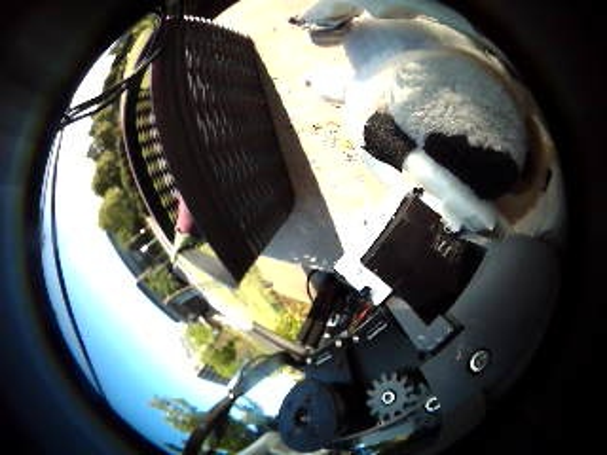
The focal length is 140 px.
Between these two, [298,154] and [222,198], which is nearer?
[222,198]

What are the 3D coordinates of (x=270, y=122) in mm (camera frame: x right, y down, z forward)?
(-42, -131, 158)

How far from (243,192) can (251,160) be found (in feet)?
0.121

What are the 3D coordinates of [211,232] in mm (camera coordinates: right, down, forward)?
(-68, 6, 97)

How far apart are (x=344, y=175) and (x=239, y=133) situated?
127 millimetres

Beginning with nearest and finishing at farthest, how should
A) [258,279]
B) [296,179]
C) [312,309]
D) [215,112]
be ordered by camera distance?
[215,112]
[296,179]
[312,309]
[258,279]

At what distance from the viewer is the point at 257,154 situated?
144 mm

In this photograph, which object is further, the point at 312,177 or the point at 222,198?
the point at 312,177

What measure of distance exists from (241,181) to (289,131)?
95 mm

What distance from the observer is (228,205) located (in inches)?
4.43

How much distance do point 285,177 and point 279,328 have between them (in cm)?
232.3

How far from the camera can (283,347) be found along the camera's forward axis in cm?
28.3

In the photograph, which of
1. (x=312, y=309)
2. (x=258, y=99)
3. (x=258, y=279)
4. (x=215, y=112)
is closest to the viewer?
(x=215, y=112)

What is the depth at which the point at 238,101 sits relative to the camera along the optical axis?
0.358 feet

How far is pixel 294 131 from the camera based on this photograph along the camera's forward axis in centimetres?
16.1

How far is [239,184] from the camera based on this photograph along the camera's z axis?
0.124m

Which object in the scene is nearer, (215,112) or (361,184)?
(215,112)

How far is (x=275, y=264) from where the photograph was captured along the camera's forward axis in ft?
5.044

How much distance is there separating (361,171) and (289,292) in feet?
6.573

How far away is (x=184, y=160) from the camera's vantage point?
0.243 feet

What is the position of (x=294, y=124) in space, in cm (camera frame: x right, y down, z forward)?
(-1.0, -12.3, 15.5)

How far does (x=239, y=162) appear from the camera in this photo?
12.2 cm

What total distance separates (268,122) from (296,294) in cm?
195.3
